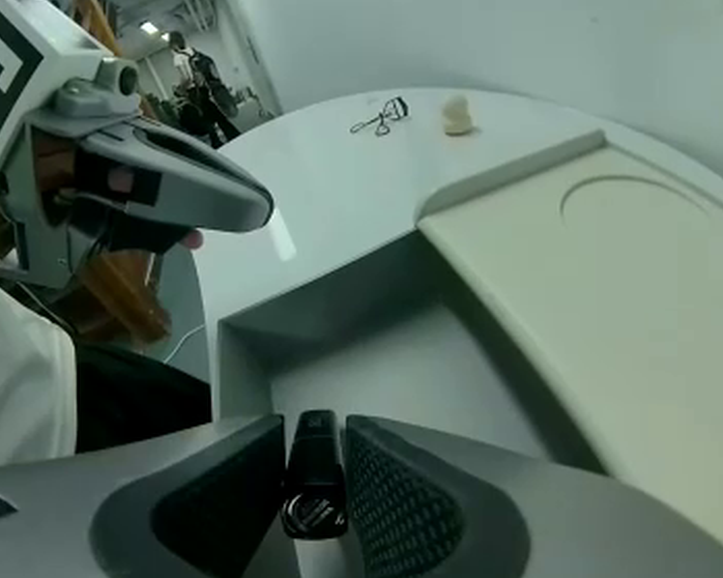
As the crow flies, the surface at [465, 44] to the surface at [587, 291] is 58.4 centimeters.
The depth of the surface at [338, 54] is 96.1 centimeters.
From where the picture was taken, the surface at [465, 44] is about 47.4 centimeters away.
